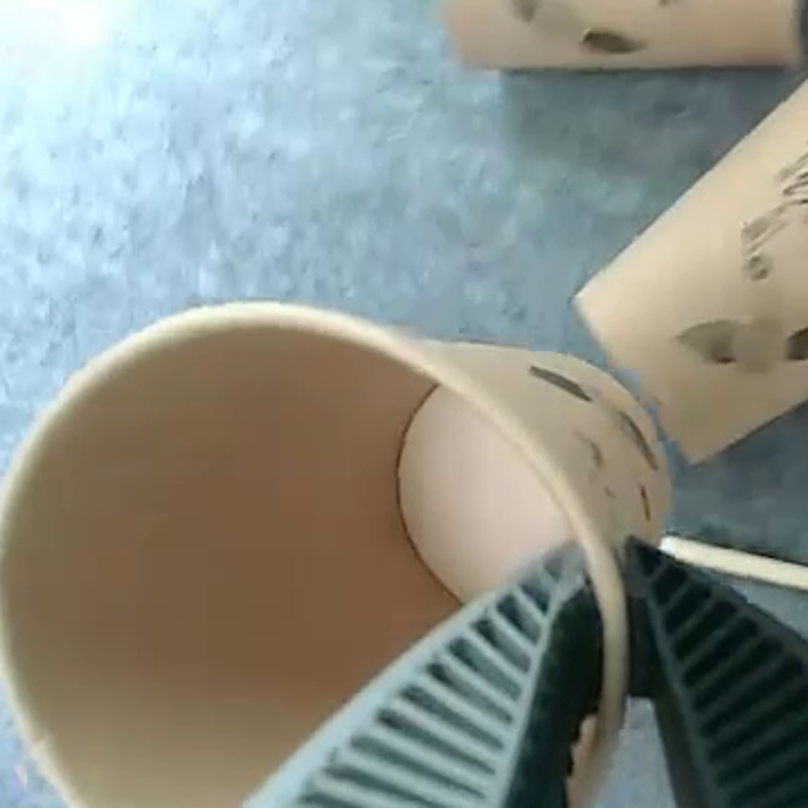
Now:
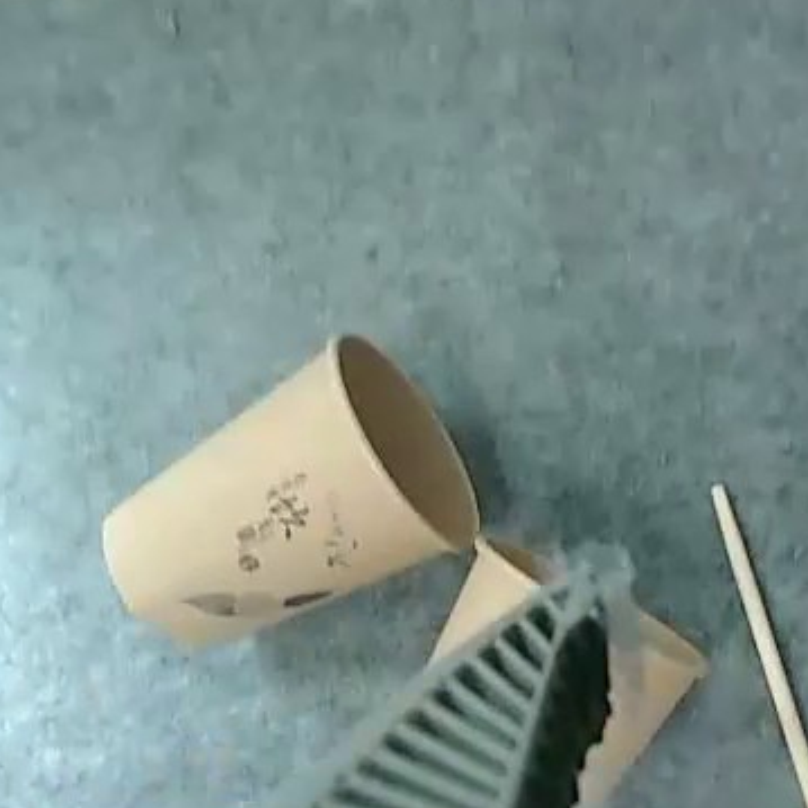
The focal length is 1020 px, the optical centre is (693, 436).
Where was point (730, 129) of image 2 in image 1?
out of view
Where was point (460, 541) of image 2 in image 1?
[783, 58]
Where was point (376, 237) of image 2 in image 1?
out of view
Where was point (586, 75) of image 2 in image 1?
out of view
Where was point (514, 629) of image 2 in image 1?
on the gripper
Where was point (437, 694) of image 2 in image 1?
on the gripper
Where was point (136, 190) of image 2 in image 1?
out of view
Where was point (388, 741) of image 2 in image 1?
on the gripper
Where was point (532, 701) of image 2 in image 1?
on the gripper
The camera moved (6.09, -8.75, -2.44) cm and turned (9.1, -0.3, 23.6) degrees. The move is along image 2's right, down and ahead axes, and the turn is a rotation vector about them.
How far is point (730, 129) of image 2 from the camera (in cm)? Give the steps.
Same point in image 1: out of view, so can't triangulate
Estimated depth ≈ 35.7 cm
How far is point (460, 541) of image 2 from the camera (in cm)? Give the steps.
Same point in image 1: (783, 58)
Lens distortion: small
With the camera's turn undone = (783, 58) rotated by (-9.1, 0.3, -23.6) degrees = (664, 224)
Shift in y = 224 - 541 = -317 px
Pixels from centre = 224 - 436 = -212 px
Depth = (focal length · move down - pixels from centre · move ahead) / shift = (1020 · (-8.75) - (-212) · (-2.44)) / (-317) = (-8925 - 517.28) / (-317) = -9442.28 / (-317) = 29.8 cm
